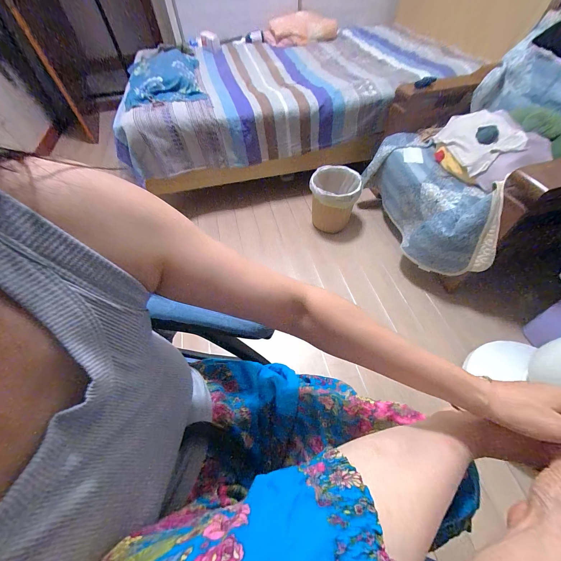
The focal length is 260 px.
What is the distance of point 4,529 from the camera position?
0.125 m

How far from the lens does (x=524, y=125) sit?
1169 mm

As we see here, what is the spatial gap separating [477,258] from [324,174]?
0.851 meters

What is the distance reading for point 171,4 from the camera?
168.8 cm

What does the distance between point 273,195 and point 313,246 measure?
51.4cm

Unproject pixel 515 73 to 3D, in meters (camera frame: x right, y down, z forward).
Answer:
(1.178, -1.036, 1.286)

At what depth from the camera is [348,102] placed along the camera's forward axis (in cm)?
146.8

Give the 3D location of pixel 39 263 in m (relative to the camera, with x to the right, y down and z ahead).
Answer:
(-0.141, -0.010, 0.151)

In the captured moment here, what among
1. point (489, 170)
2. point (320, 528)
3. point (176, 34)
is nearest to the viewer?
point (320, 528)

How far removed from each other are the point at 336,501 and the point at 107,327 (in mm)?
205

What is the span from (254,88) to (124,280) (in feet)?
5.123

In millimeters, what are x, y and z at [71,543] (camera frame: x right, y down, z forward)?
(-126, 158, 154)

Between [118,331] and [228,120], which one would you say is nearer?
[118,331]

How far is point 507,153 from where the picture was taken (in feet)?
3.470

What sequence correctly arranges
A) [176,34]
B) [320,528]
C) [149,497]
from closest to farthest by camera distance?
[320,528] < [149,497] < [176,34]

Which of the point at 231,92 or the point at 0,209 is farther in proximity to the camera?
the point at 231,92

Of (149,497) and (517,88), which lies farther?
(517,88)

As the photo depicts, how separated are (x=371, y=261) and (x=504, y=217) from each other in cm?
64.1

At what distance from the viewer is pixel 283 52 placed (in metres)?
2.054

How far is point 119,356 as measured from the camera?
0.624 feet

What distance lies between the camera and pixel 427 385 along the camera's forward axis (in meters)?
0.289

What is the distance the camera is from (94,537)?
16.9cm

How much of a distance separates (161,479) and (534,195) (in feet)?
3.884
